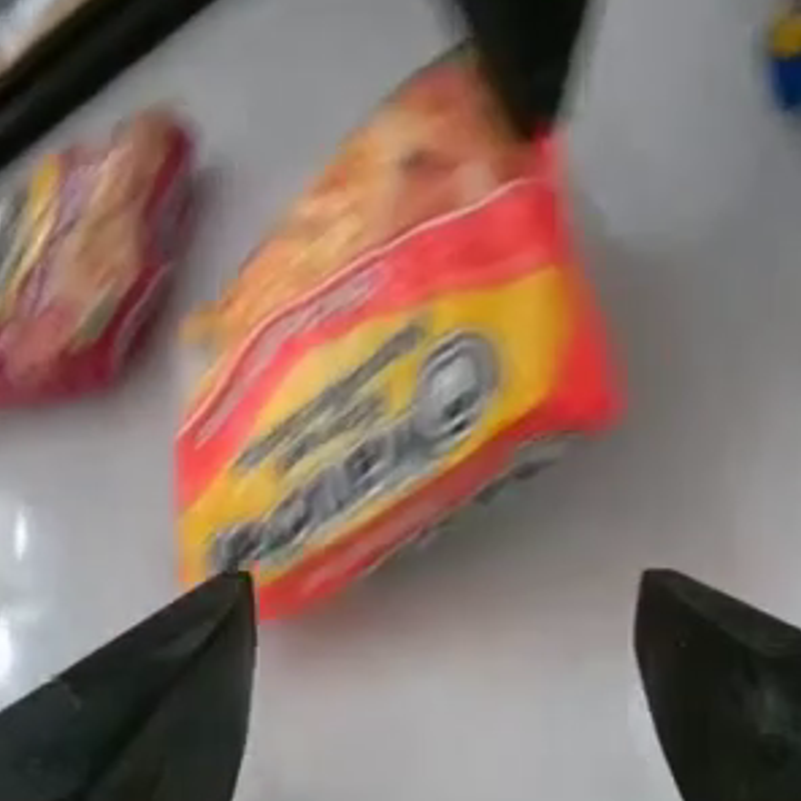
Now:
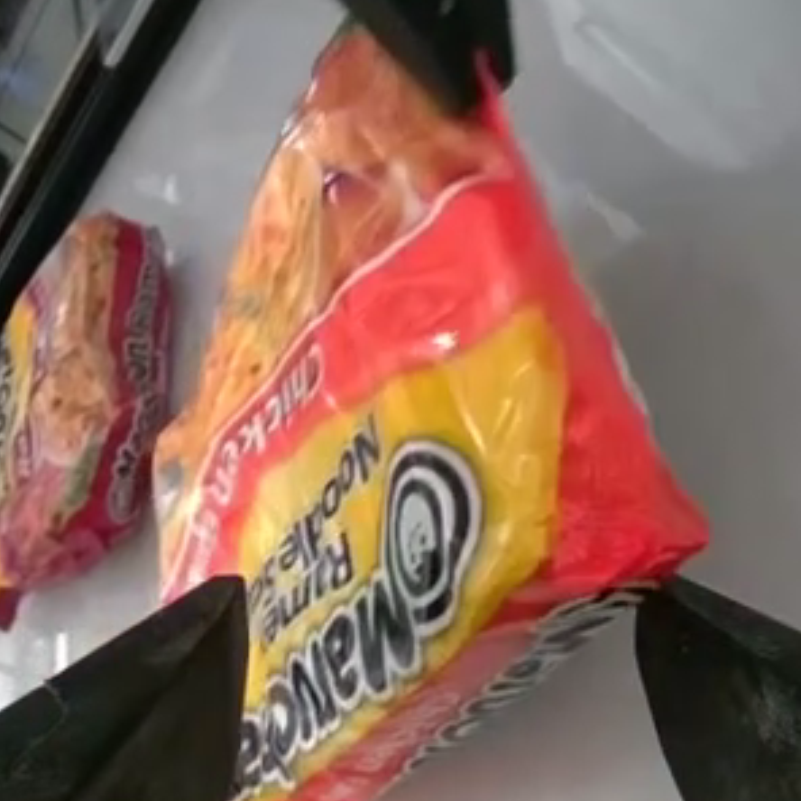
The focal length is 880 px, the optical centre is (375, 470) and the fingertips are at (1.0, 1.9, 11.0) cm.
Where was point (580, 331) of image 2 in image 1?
[581, 288]
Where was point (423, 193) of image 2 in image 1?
[485, 183]
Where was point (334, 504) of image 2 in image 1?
[379, 368]
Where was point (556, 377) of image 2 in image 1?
[568, 319]
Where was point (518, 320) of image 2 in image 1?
[545, 272]
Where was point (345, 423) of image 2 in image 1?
[395, 319]
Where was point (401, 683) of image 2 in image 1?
[410, 484]
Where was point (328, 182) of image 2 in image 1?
[406, 162]
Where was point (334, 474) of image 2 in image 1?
[378, 351]
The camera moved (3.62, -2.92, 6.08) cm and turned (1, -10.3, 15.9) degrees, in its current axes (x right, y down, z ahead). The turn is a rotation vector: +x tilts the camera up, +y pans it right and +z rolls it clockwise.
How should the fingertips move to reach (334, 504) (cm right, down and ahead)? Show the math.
Match in image 1: (379, 368)
Lens distortion: small
Corrected for the turn = (379, 368) rotated by (-1, 10.3, -15.9) degrees = (510, 363)
Parallax in x = 510 - 334 = 176 px
Pixels from centre = 510 - 375 = 135 px
Depth = (focal length · move right - pixels from centre · move ahead) / parallax = (880 · 3.62 - 135 · 6.08) / 176 = (3185.6 - 820.8) / 176 = 2364.8 / 176 = 13.4 cm
Right of the camera = (x - centre x) · depth / focal length = (334 - 375) · 13.4 / 880 = -0.6 cm
Down from the camera = (y - centre y) · depth / focal length = (504 - 470) · 13.4 / 880 = 0.5 cm
From the fingertips = (right, down, depth) - fingertips = (-0.6, 0.5, 13.4) - (1.0, 1.9, 11.0) = (-1.6, -1.4, 2.4) cm
Would the fingertips close on that exact spot? no
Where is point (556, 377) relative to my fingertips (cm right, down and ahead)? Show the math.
Match in image 1: (568, 319)
Lens distortion: small
Corrected for the turn = (568, 319) rotated by (-1, 10.3, -15.9) degrees = (689, 255)
Parallax in x = 689 - 556 = 133 px
Pixels from centre = 689 - 375 = 314 px
Depth = (focal length · move right - pixels from centre · move ahead) / parallax = (880 · 3.62 - 314 · 6.08) / 133 = (3185.6 - 1909.12) / 133 = 1276.48 / 133 = 9.6 cm
Right of the camera = (x - centre x) · depth / focal length = (556 - 375) · 9.6 / 880 = 2.0 cm
Down from the camera = (y - centre y) · depth / focal length = (377 - 470) · 9.6 / 880 = -1.0 cm
From the fingertips = (right, down, depth) - fingertips = (2.0, -1.0, 9.6) - (1.0, 1.9, 11.0) = (1.0, -2.9, -1.4) cm
Would the fingertips close on that exact spot? no
